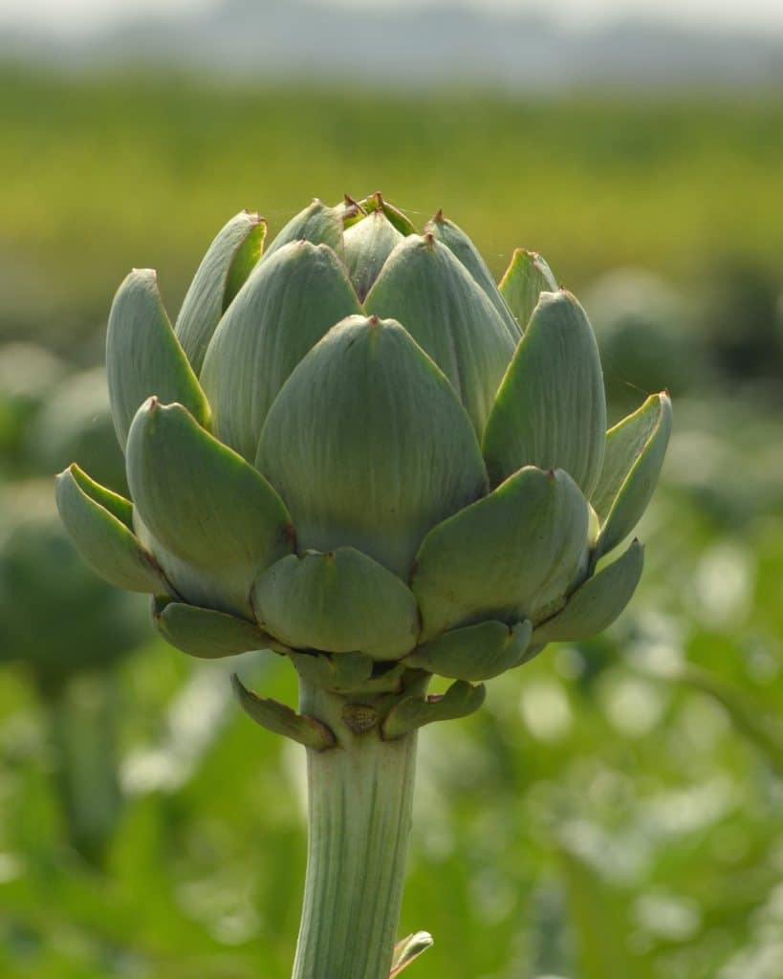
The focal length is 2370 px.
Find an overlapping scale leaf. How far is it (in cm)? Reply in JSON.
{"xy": [370, 444], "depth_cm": 41.6}
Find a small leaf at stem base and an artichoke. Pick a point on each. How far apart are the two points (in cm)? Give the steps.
Small leaf at stem base: at (283, 719), depth ≈ 44.0 cm
Artichoke: at (365, 464), depth ≈ 41.7 cm
Gap across the image ≈ 4.9 cm
Depth gap = 44.0 - 41.7 = 2.3 cm
Distance = √(gap across the image² + depth gap²) = √(4.9² + 2.3²) = 5.4 cm
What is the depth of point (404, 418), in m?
0.414
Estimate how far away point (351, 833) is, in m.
0.444
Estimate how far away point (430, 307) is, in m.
0.422
